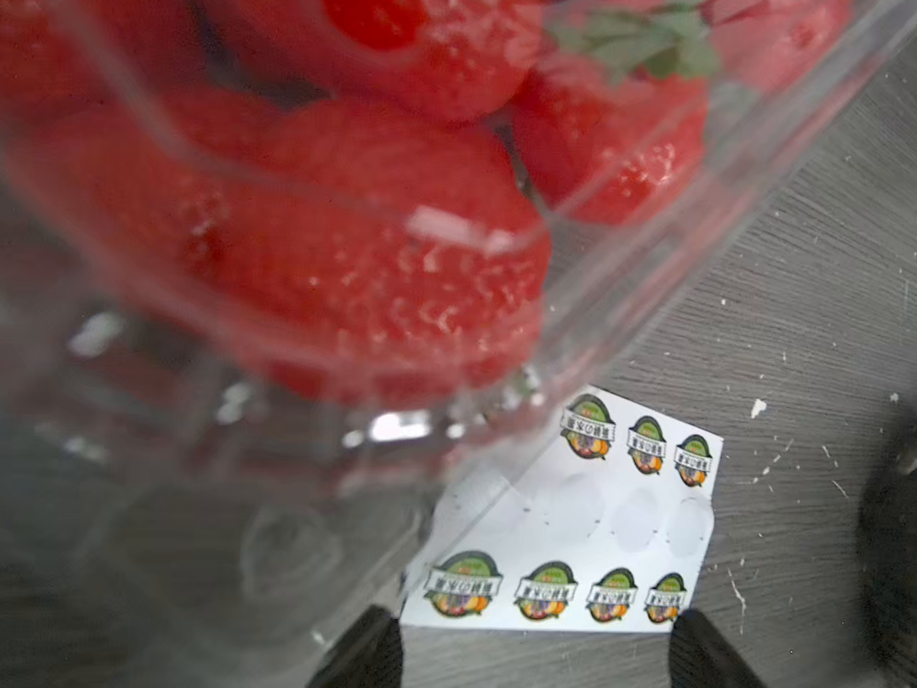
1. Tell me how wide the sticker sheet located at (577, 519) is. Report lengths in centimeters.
~6.9 centimeters
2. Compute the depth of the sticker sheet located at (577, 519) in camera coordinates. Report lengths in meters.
~0.152 meters
